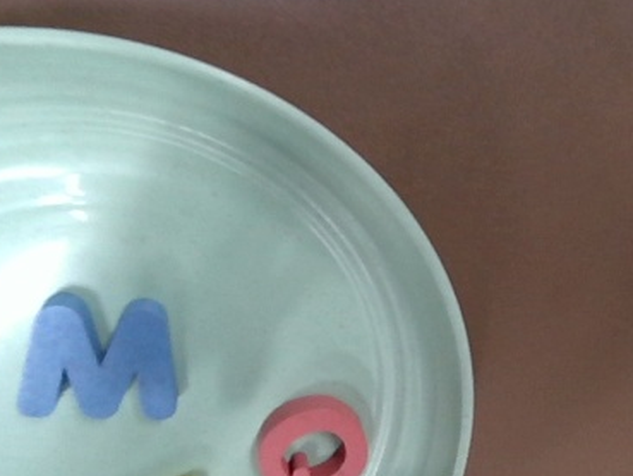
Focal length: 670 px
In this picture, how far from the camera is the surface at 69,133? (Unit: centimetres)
16.5

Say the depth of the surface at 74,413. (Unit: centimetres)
18.6

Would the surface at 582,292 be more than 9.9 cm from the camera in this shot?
yep

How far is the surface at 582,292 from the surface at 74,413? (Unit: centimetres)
15.5

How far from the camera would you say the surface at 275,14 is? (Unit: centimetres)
17.0

